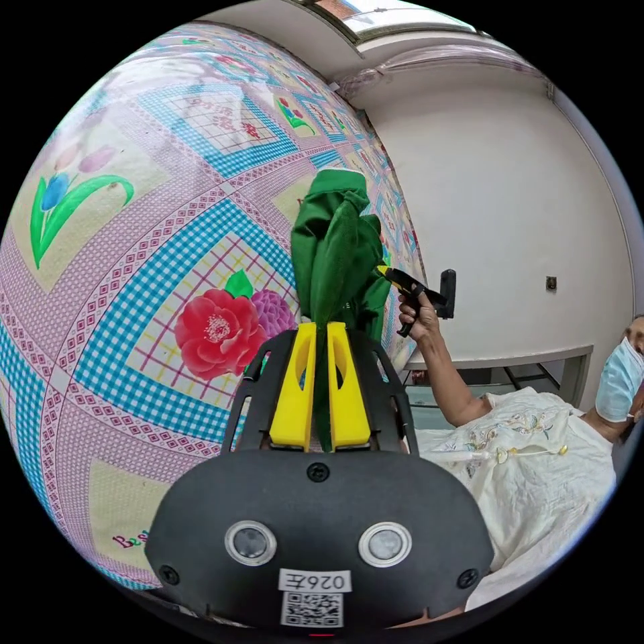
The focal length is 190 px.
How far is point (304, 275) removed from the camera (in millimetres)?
246

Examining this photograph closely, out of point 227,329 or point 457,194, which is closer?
point 227,329

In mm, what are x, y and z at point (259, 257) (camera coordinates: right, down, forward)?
(-81, -88, 217)

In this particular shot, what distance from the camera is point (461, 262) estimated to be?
108.0 centimetres

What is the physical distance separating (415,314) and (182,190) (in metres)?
0.482

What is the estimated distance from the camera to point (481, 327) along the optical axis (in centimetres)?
109.0

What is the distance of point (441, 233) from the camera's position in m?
1.102

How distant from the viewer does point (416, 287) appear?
0.377 metres

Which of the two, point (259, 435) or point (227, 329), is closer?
point (259, 435)

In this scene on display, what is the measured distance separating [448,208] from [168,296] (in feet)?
5.197

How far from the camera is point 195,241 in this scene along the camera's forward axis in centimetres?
15.4

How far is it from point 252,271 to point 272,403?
0.180 meters

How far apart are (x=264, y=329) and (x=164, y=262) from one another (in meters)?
0.132

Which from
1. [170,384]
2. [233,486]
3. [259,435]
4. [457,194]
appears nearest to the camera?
[233,486]

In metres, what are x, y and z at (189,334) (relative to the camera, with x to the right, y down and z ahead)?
(-0.123, 0.006, 0.147)

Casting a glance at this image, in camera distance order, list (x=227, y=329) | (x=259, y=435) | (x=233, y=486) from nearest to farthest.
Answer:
(x=233, y=486)
(x=259, y=435)
(x=227, y=329)

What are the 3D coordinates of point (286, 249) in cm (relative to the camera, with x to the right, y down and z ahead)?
(-5.5, -11.4, 25.7)

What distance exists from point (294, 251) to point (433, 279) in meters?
1.325

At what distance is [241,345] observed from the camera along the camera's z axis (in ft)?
0.628

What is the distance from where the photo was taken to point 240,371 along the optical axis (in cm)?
18.7

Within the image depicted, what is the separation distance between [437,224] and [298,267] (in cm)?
137.5

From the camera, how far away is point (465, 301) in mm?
1125
